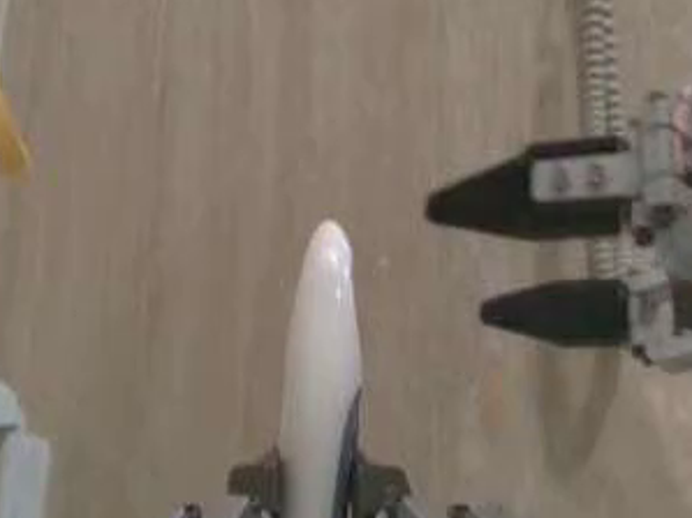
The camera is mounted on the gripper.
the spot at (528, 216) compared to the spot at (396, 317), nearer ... the spot at (528, 216)
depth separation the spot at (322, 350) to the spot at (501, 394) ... 43.4 cm
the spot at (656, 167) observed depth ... 22.6 cm
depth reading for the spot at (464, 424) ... 63.6 cm
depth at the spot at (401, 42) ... 72.5 cm
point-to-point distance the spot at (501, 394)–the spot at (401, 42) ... 26.7 cm
